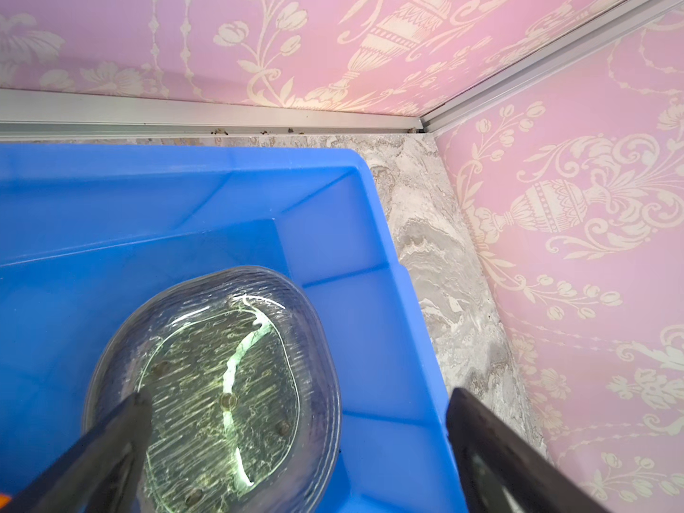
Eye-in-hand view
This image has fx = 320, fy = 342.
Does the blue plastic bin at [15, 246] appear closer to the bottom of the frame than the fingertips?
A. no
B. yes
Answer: A.
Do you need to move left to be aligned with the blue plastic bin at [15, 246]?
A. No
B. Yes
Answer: B.
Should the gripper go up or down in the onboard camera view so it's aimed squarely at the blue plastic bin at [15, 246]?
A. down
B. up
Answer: B.
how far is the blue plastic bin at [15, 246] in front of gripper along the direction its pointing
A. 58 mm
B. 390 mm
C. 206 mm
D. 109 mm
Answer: A.
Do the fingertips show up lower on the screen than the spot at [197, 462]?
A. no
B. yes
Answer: A.
